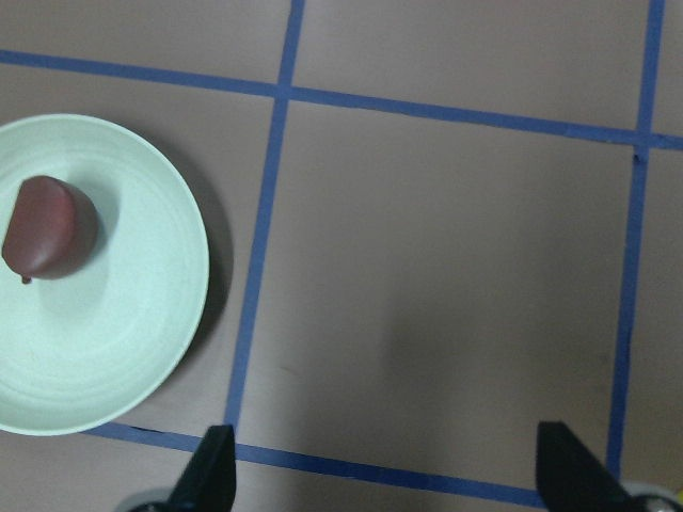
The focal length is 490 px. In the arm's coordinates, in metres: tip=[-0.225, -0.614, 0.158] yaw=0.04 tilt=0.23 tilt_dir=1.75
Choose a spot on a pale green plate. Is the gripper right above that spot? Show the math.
Pale green plate: at (93, 338)
Spot straight below the gripper: (372, 377)
Gap right in the image: about -0.183 m
Gap up in the image: about 0.027 m
Image right, in the arm's axes = (cos(yaw), sin(yaw)) = (cos(0.04), sin(0.04)) = (0.999, 0.040)
Image up, in the arm's axes = (-sin(yaw), cos(yaw)) = (-0.040, 0.999)
Move = gap right * image right + gap up * image up = -0.183 * (0.999, 0.040) + 0.027 * (-0.040, 0.999) = (-0.184, 0.020) m
Goal = tip + move = (-0.225, -0.614) + (-0.184, 0.020) = (-0.409, -0.594) m
Distance to move = sqrt((-0.184)^2 + 0.020^2) = 0.185 m
Lined up (within 0.02 m)? 0.185 >= 0.02, so no
